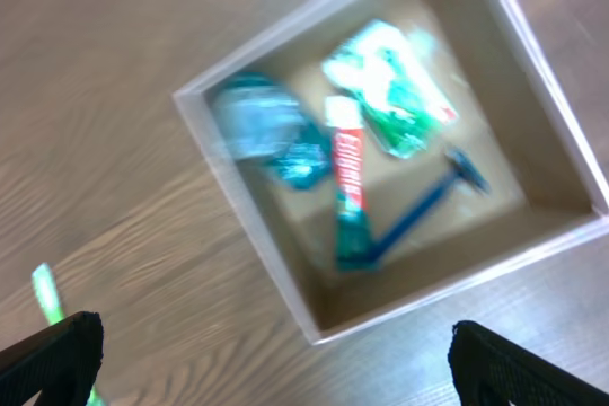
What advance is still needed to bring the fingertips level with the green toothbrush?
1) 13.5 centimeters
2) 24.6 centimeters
2)
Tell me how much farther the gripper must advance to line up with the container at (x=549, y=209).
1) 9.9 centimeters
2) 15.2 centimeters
2)
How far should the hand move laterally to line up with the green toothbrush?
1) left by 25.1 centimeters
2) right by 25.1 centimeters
1)
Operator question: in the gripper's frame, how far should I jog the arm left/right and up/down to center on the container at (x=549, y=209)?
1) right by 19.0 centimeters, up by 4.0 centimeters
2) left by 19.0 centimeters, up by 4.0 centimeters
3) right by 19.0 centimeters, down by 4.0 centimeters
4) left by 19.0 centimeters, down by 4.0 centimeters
3)
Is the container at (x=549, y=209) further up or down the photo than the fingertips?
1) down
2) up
2)
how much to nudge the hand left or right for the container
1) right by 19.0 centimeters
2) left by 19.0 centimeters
1)
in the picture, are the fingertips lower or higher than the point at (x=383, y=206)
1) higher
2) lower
2)
